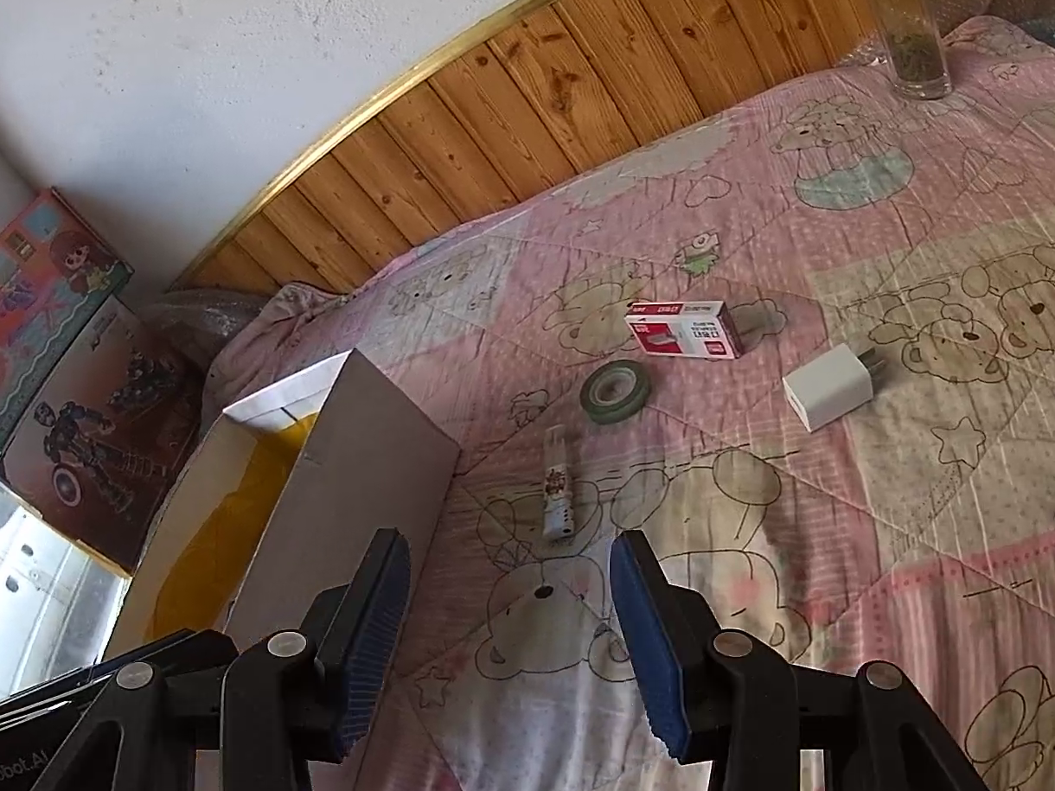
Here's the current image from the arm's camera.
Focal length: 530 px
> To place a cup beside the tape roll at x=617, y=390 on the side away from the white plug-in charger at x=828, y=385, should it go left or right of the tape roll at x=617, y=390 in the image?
left
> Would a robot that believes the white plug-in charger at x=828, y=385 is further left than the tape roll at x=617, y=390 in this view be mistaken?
yes
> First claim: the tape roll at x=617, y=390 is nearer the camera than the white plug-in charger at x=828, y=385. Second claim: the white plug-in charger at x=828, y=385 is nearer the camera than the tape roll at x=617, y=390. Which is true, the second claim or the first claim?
the second claim
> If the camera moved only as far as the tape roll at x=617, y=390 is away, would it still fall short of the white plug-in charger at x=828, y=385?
no
